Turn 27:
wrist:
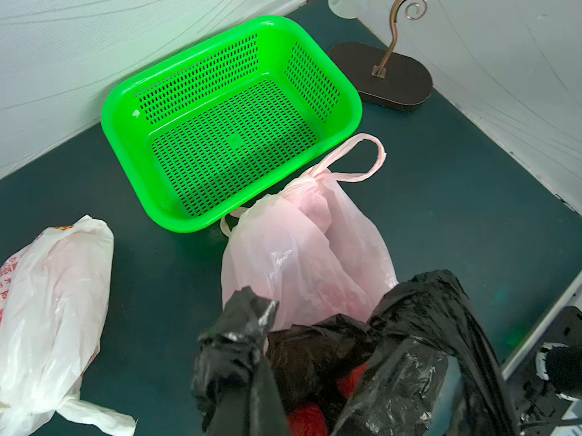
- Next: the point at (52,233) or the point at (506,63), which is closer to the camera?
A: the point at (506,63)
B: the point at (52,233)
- B
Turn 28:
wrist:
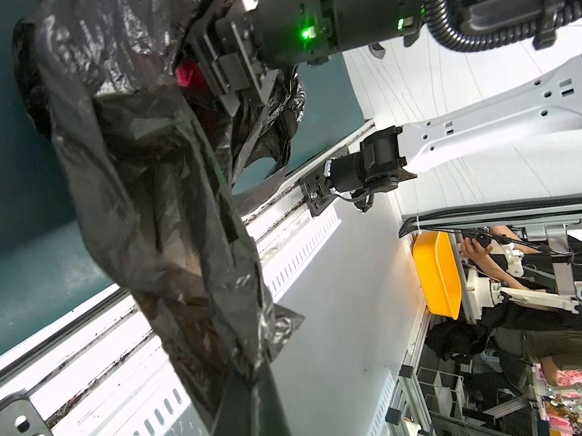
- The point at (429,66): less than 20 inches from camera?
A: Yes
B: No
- B
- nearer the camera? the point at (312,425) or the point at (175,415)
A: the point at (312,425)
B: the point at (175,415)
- B
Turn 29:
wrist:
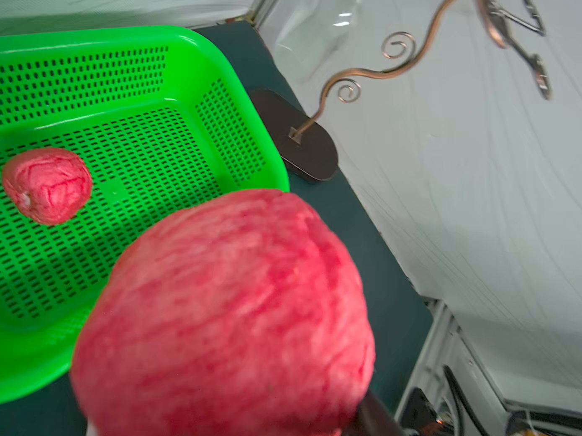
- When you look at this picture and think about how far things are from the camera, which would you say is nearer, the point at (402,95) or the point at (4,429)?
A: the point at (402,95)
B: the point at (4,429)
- B
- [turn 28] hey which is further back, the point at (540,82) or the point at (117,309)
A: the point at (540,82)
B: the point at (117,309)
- A
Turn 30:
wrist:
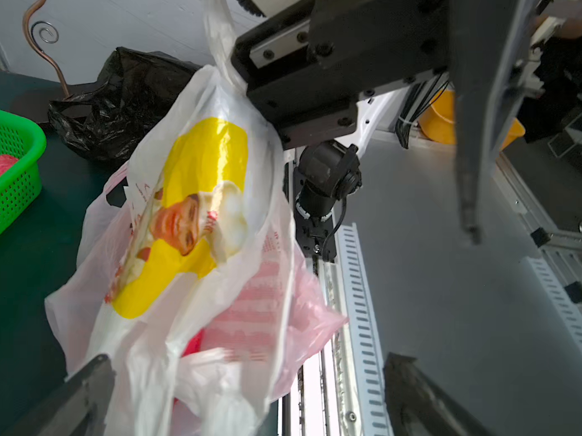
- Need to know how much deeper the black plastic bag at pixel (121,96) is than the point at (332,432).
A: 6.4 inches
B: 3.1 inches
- B
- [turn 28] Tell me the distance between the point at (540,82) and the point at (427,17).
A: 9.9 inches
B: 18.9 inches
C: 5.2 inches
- A
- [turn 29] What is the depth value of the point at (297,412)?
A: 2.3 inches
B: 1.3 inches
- A
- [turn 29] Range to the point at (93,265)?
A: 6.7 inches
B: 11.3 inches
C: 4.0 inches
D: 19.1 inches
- B
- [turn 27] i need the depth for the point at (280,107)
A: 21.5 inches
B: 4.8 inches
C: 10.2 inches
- A
